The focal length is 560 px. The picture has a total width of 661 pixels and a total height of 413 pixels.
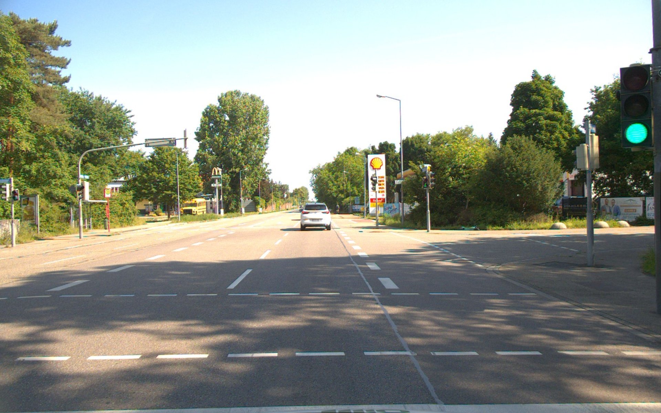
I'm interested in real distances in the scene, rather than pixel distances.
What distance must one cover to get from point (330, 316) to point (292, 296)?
5.48 feet

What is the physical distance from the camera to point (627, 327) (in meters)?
7.28

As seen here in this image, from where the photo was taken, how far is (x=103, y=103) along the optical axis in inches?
2622

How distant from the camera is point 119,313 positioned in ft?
27.0

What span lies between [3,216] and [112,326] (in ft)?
108

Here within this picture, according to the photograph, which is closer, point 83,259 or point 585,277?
point 585,277

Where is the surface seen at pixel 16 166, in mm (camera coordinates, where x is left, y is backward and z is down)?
(23530, -40919, -2573)

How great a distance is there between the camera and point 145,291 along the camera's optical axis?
33.6 feet

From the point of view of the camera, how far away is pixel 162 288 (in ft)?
34.7

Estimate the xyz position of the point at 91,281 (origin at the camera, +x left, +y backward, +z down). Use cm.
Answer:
(513, -1167, 156)

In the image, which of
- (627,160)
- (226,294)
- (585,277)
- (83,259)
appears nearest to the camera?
(226,294)

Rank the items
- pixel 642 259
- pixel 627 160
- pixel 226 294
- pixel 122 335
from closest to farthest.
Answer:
1. pixel 122 335
2. pixel 226 294
3. pixel 642 259
4. pixel 627 160

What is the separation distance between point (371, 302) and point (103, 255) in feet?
45.2

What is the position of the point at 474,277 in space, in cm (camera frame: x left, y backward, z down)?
(-301, -1207, 154)

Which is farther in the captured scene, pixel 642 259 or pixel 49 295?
pixel 642 259

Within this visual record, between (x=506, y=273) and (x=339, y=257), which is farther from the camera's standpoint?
(x=339, y=257)

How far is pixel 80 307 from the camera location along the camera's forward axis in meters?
8.61

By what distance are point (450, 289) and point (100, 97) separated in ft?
195

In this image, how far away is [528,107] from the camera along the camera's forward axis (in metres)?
38.8

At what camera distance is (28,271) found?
584 inches

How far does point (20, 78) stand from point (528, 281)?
36.6 metres

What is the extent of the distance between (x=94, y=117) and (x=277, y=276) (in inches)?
2178

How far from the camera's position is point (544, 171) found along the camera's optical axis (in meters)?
31.8
